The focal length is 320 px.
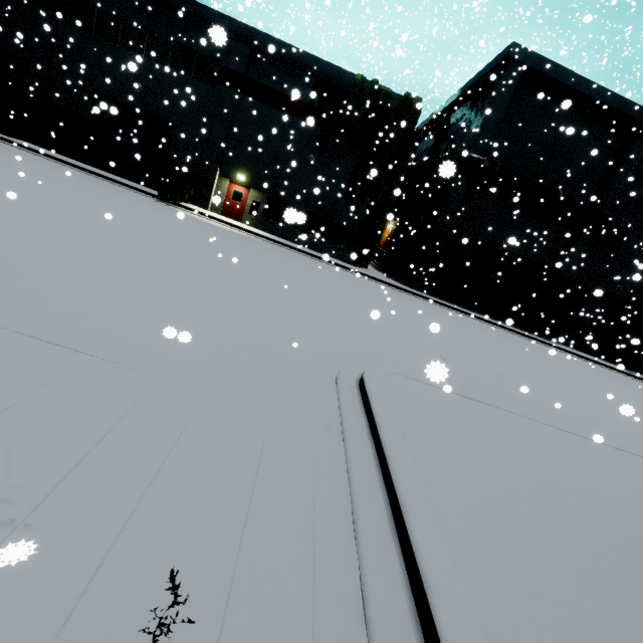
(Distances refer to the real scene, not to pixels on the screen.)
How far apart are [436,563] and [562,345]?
2918 cm

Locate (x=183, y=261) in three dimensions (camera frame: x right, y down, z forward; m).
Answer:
(-3.90, -1.69, 9.07)

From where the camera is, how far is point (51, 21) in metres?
18.7

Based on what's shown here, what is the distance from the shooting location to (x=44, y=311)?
170 inches

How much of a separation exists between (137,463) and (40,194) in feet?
39.0

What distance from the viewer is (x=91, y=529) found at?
2.16 m

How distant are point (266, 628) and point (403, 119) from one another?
24.3m

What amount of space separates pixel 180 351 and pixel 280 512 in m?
2.78

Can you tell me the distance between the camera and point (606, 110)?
68.2ft

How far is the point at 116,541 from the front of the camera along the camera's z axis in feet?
7.05

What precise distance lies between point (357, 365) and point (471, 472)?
286 centimetres

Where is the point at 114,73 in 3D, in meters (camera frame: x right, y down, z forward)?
(-12.71, -15.18, 19.70)

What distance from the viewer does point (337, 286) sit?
47.2 ft

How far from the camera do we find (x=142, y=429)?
3088mm

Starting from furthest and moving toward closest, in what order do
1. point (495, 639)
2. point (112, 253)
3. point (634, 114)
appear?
point (634, 114) > point (112, 253) > point (495, 639)

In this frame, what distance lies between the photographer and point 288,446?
362cm

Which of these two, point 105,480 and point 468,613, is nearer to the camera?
point 468,613

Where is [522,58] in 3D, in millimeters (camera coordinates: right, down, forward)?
(12169, -15871, 19422)

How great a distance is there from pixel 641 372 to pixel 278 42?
122 ft

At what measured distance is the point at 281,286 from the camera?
10555 mm

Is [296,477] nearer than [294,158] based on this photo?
Yes

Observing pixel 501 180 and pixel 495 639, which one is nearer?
pixel 495 639

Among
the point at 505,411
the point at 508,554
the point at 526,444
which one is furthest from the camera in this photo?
the point at 505,411
